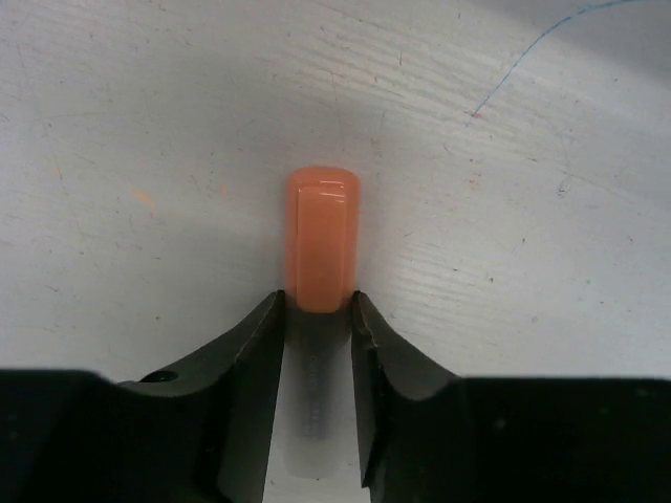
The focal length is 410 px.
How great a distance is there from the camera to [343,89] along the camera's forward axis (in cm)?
12.9

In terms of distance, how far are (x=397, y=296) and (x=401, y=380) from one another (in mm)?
77

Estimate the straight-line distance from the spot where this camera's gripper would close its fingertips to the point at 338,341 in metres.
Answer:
0.02

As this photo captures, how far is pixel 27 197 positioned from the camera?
13.9 centimetres

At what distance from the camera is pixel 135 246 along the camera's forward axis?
5.66 inches

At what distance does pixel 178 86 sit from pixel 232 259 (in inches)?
2.31

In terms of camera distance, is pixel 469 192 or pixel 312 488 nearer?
pixel 469 192

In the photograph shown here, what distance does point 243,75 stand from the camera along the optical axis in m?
0.13

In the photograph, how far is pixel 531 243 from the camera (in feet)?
0.47

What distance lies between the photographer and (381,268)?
14.6 centimetres

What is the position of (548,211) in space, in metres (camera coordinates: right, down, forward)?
(0.073, -0.016, 0.140)

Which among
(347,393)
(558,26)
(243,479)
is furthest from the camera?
(347,393)

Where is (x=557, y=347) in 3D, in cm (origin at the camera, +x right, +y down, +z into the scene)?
(8.5, 3.4, 15.6)

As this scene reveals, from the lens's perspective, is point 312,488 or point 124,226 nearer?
point 124,226

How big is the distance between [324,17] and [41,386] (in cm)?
12.4

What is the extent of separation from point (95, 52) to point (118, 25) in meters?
0.01

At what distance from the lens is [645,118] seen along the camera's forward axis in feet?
0.43

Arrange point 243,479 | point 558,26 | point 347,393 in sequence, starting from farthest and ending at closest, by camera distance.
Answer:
point 347,393
point 558,26
point 243,479

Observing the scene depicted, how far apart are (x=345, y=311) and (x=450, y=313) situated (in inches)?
1.54

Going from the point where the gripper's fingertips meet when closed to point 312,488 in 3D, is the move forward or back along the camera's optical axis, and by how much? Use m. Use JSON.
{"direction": "forward", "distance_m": 0.027}

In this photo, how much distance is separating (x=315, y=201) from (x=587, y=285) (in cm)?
10.4

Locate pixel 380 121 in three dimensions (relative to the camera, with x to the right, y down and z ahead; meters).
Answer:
(0.014, -0.044, 0.132)

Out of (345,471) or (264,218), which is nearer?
(264,218)

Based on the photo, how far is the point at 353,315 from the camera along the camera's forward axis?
0.421 ft

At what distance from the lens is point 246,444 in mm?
82

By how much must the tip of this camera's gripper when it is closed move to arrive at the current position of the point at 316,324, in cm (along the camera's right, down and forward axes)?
(-0.1, 0.8, 0.1)

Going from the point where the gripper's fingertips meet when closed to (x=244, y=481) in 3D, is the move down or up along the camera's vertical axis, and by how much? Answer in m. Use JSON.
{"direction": "down", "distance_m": 0.026}
